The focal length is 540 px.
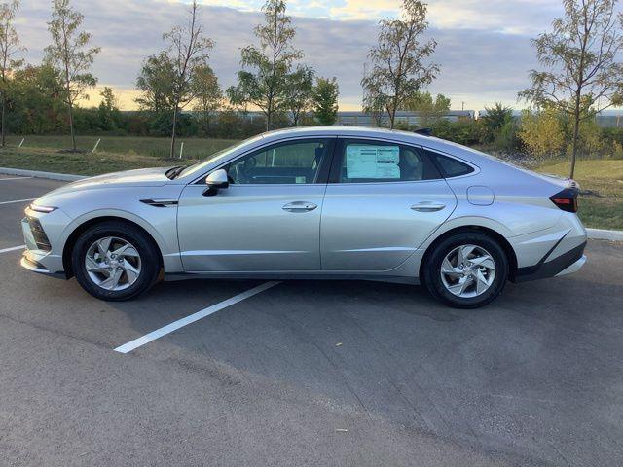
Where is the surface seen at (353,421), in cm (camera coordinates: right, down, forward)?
(24, 107, 309)

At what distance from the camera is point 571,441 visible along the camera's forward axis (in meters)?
2.96

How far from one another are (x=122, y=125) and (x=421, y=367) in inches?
2569

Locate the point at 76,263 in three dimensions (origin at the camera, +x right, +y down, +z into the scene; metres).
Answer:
(-2.10, 0.26, 4.85)

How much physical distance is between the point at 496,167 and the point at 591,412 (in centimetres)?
234

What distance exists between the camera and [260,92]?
16.3 meters

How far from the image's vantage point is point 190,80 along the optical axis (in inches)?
690

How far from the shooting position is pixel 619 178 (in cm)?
1470

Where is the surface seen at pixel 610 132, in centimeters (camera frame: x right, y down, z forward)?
(2146, -722, 3894)

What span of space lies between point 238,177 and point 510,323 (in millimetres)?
2695

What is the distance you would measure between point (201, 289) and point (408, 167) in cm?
232

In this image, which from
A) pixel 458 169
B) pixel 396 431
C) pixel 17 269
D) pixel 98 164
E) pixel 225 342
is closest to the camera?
pixel 396 431

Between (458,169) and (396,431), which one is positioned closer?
(396,431)

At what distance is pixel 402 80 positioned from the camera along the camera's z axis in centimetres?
1284

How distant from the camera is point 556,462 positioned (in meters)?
2.77

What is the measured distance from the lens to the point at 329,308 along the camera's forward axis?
193 inches

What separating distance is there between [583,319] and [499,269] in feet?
2.73

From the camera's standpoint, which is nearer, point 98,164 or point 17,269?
point 17,269

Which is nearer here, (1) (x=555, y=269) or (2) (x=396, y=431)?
(2) (x=396, y=431)

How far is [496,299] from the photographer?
525 cm

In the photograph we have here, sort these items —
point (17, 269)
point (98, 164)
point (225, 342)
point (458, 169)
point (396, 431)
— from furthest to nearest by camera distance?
point (98, 164), point (17, 269), point (458, 169), point (225, 342), point (396, 431)

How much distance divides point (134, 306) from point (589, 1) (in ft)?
34.9

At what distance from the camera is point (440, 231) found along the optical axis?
477 centimetres
